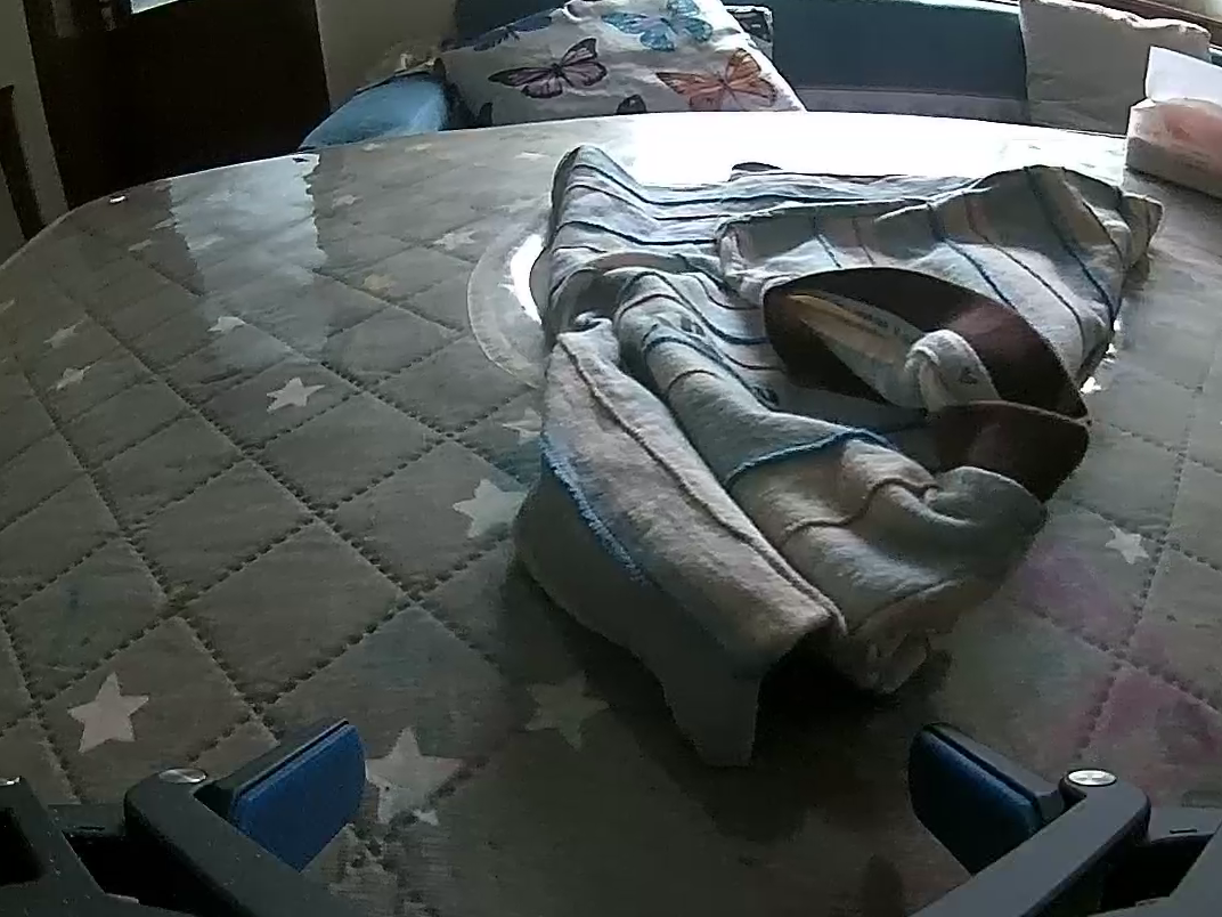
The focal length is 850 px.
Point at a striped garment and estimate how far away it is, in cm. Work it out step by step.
Position in the image: (742, 414)
Opposite edges: (542, 445), (1065, 475)
Apparent span = sqrt((1065 - 542)^2 + (475 - 445)^2) = 524 px
Actual span: about 13.4 cm
Depth = focal length * actual span / apparent span = 850 * 13.4 / 524 = 21.7 cm
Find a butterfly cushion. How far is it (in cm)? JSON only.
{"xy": [653, 43], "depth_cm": 151.6}
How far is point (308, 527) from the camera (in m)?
0.255
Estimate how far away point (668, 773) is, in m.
0.184
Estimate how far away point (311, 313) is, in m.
0.381
